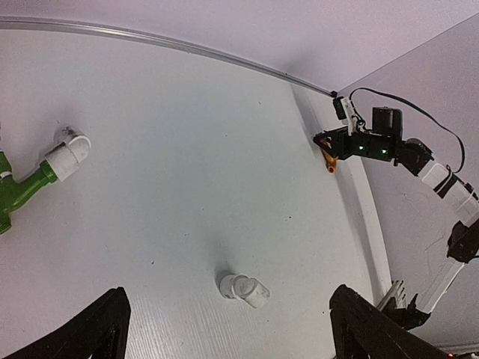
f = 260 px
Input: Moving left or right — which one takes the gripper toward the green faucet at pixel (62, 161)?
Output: left
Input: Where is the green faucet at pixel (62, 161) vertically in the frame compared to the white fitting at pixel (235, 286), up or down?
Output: up
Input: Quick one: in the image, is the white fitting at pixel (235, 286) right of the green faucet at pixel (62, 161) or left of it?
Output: right
